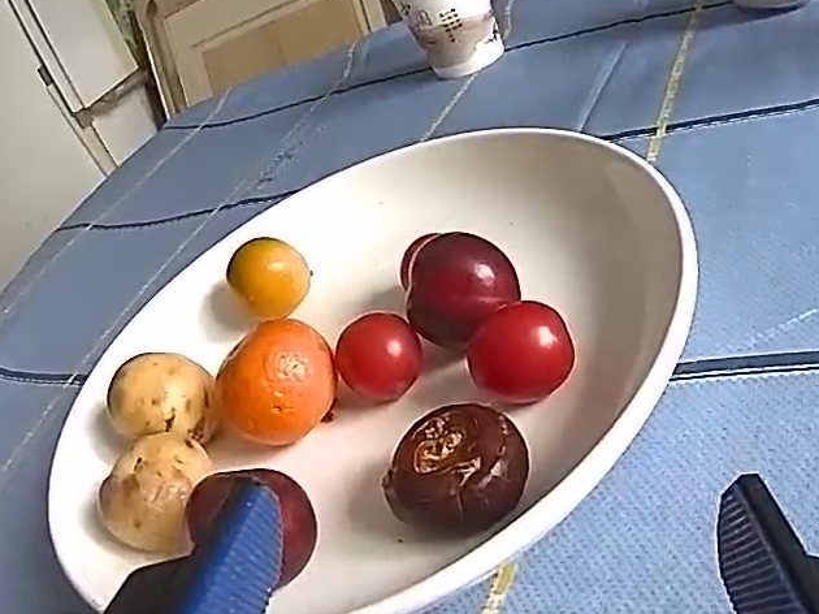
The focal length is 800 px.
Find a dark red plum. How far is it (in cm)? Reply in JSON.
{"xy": [463, 288], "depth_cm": 26.8}
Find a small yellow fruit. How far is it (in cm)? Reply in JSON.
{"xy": [268, 275], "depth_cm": 33.8}
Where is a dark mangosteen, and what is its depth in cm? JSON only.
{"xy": [456, 466], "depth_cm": 21.3}
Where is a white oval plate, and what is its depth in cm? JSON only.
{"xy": [603, 232], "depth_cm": 29.8}
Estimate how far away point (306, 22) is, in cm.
142.3
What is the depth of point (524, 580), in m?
0.21
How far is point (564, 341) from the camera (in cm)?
24.4
